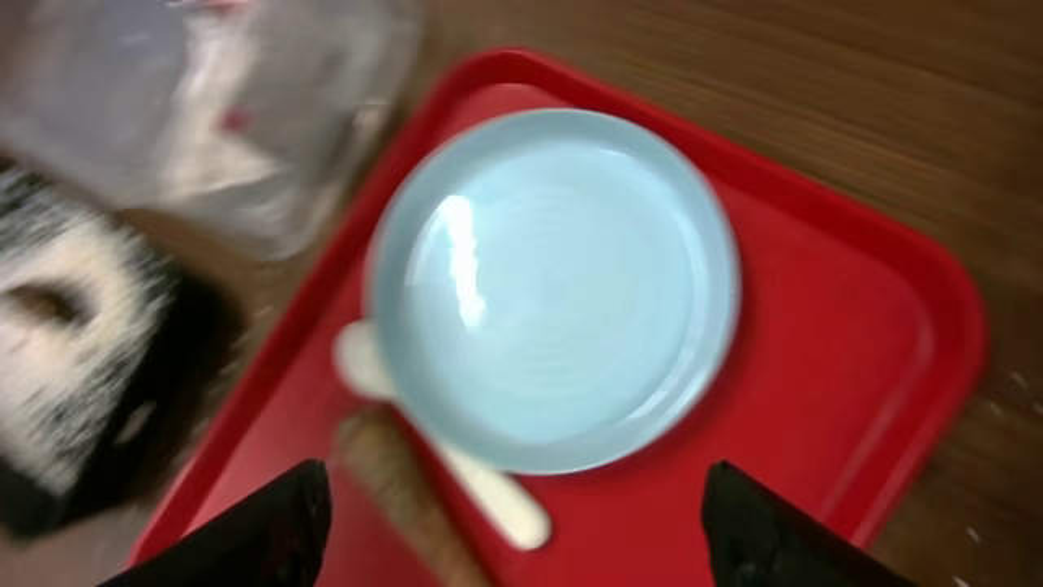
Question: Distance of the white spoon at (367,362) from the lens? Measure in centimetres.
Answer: Close to 29.7 centimetres.

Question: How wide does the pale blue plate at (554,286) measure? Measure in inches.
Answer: My estimate is 7.3 inches.

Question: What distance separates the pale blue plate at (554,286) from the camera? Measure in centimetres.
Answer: Looks like 28.1 centimetres.

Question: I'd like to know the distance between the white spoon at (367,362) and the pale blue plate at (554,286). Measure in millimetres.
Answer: About 114 millimetres, straight-line.

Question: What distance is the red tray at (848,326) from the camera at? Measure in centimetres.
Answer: 24.6 centimetres from the camera.

